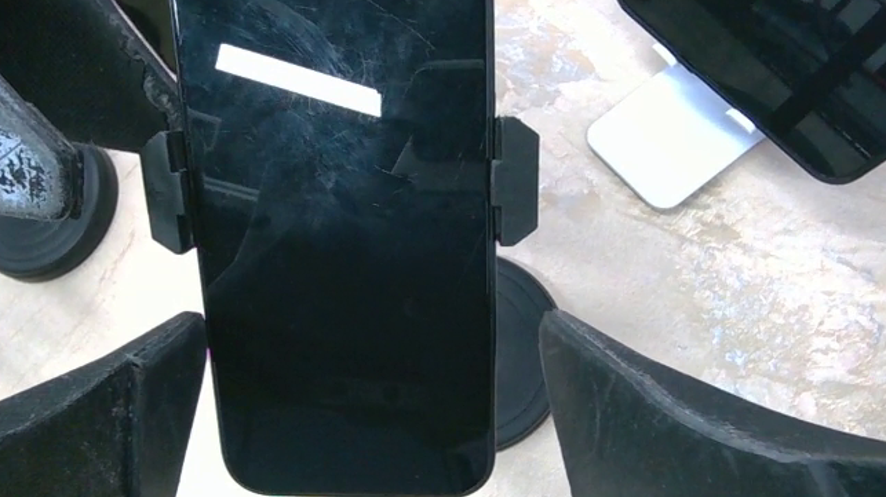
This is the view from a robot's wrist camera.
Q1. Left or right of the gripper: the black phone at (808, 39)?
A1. Right.

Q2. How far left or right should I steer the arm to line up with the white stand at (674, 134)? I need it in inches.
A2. 6.6 inches to the right, more or less.

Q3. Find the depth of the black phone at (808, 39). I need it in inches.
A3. I'd say 9.8 inches.

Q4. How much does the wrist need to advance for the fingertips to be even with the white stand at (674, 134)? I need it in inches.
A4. Close to 7.2 inches.

